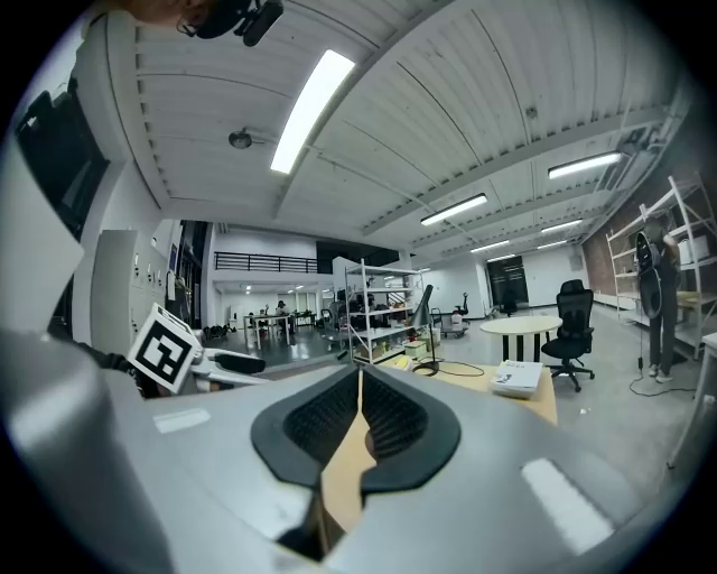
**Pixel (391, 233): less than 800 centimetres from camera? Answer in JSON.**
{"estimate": true}

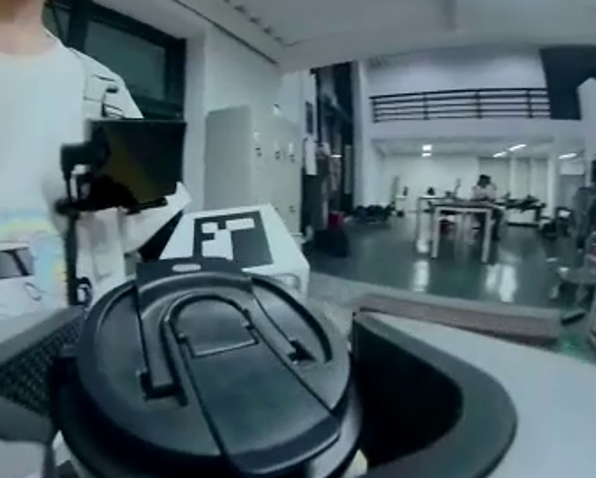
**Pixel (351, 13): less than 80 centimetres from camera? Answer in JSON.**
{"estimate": false}

